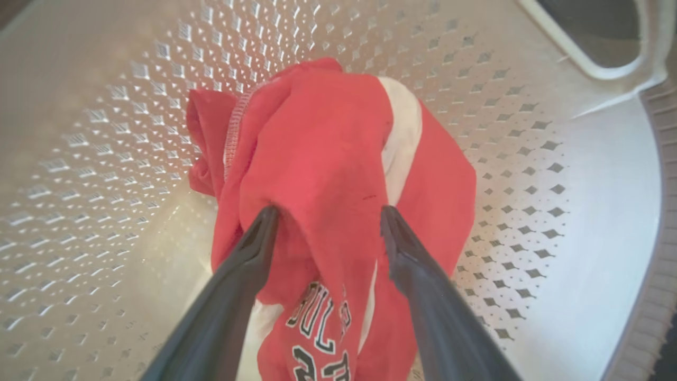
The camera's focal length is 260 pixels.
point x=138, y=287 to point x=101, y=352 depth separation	1.3 inches.
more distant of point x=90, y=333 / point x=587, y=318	Point x=90, y=333.
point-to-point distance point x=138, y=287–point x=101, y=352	1.7 inches.
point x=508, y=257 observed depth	6.4 inches.
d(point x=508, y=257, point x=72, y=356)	10.2 inches.
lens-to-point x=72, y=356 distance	5.2 inches.
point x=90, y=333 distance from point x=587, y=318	10.4 inches.
